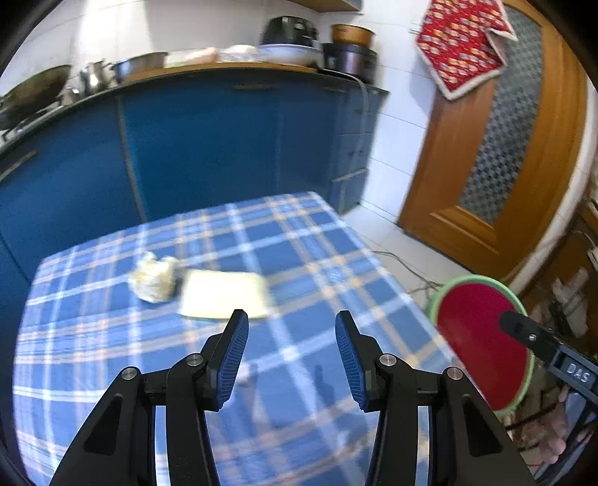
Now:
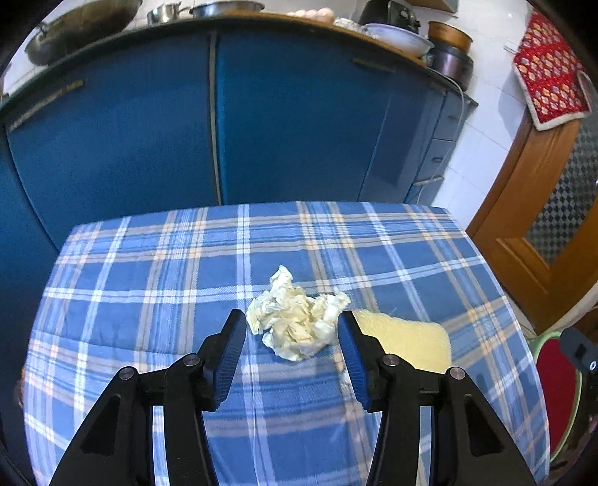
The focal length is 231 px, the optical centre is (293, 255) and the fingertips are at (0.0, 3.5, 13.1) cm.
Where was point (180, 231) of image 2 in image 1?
[107, 247]
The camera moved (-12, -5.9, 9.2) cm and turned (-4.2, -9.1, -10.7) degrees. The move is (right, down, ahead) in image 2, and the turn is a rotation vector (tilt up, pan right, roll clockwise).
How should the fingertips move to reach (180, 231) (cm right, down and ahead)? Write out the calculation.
Same point in image 1: (107, 247)
Lens distortion: too large to triangulate
Estimated depth ≈ 22.2 cm
Right of the camera ≈ -11.9 cm
Down from the camera ≈ -2.6 cm
Offset = (right, down, depth) − fingertips = (-11.9, -2.6, 22.2) − (0.0, 3.5, 13.1) = (-11.9, -6.1, 9.1) cm
Would closing now pinch that exact spot? no
